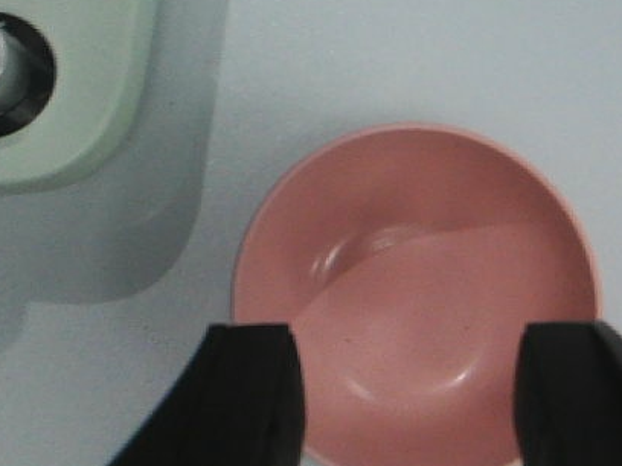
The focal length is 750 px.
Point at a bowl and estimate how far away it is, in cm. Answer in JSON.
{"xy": [407, 250], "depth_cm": 31.6}
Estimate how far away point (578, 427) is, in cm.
8.7
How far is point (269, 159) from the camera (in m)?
0.344
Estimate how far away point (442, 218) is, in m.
0.307
